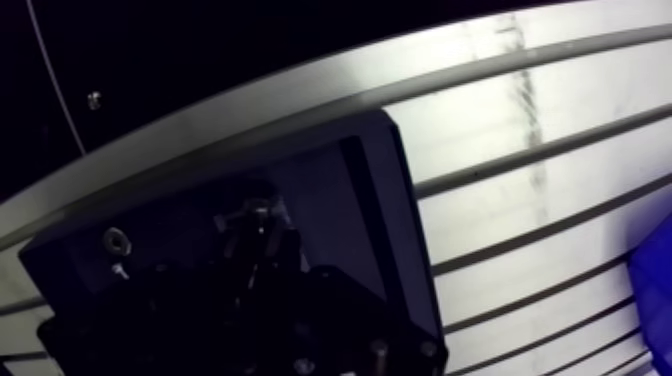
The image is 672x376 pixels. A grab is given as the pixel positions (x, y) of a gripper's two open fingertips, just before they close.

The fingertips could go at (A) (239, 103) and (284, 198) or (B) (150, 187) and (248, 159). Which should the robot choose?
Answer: A

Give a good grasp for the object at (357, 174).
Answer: [[160, 156], [181, 209]]

